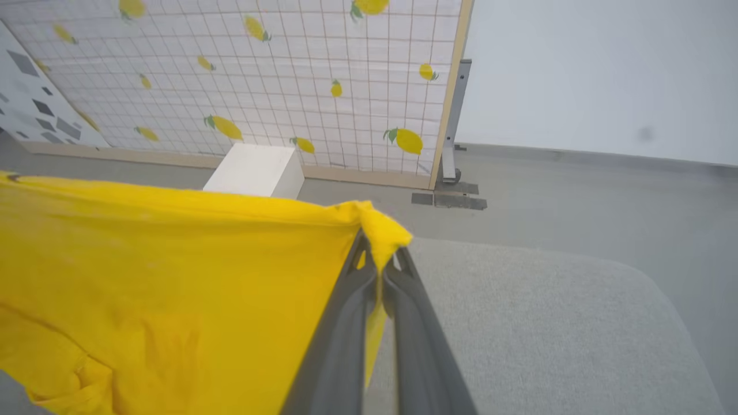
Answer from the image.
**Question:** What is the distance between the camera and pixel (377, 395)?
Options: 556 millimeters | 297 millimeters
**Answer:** 297 millimeters

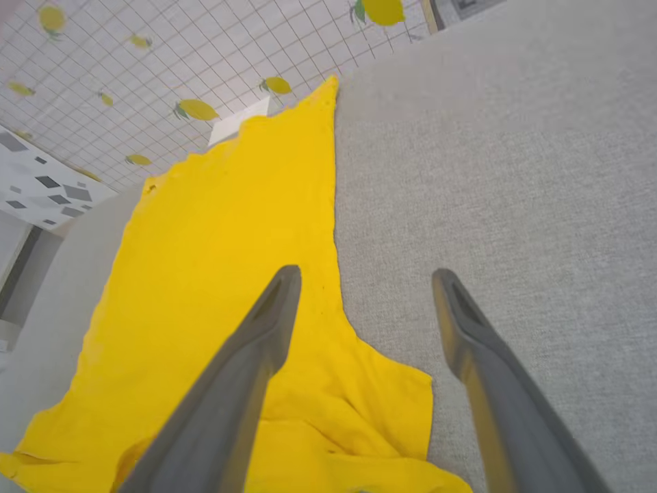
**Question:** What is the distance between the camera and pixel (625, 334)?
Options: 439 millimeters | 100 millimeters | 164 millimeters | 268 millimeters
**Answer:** 164 millimeters

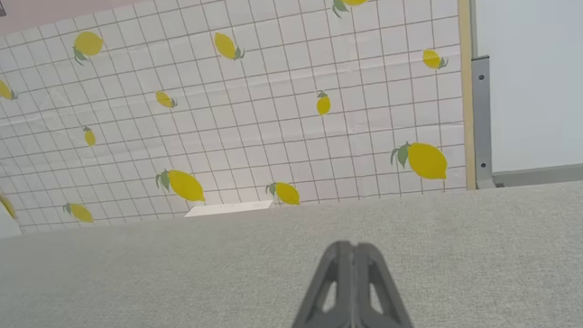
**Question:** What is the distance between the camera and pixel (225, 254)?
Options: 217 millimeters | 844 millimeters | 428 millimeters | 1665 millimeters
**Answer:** 428 millimeters

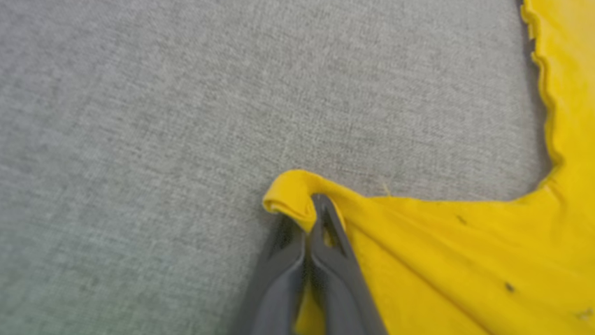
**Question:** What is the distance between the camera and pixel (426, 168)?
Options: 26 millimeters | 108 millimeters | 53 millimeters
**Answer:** 108 millimeters

